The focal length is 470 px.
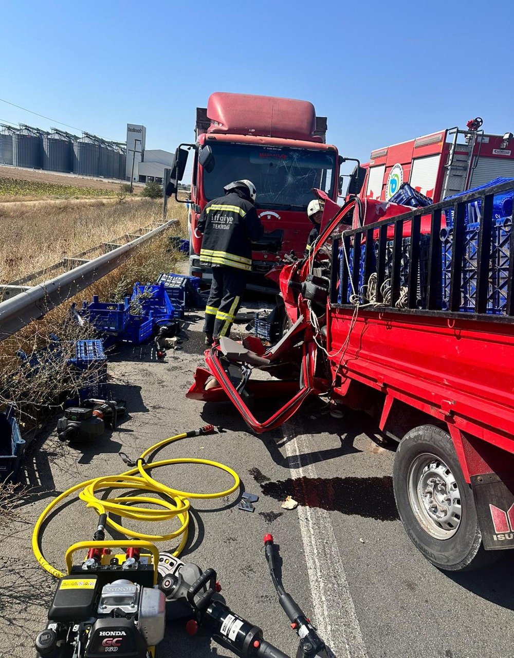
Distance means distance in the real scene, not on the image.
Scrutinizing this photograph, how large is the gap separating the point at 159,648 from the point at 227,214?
16.1ft

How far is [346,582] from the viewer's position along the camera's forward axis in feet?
8.52

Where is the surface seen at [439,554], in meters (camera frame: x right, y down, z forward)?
(1.03, 1.27, 2.64)

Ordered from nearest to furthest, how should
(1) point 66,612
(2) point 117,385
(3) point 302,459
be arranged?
(1) point 66,612
(3) point 302,459
(2) point 117,385

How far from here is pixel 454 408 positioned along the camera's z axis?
250cm

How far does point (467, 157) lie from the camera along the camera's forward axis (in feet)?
32.9

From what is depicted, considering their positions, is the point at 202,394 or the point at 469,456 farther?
the point at 202,394

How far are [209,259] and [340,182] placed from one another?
389 cm

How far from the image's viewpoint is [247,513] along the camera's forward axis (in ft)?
10.4

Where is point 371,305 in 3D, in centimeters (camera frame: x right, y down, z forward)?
(84, -17, 343)

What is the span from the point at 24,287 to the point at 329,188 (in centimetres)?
583

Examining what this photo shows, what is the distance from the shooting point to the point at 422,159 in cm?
1092

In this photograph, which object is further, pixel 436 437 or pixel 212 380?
pixel 212 380

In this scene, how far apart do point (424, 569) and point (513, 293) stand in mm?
1677

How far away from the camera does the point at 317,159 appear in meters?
8.58

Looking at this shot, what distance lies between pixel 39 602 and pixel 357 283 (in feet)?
9.55

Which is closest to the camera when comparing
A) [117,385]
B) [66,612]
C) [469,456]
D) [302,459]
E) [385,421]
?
[66,612]

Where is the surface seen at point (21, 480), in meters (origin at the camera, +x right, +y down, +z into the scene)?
(-1.65, 1.06, 3.27)

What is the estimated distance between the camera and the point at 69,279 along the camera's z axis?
19.0 feet

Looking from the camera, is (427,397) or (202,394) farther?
(202,394)

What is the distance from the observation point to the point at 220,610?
7.20ft

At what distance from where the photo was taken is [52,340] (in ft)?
16.0

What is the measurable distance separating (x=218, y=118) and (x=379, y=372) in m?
7.33
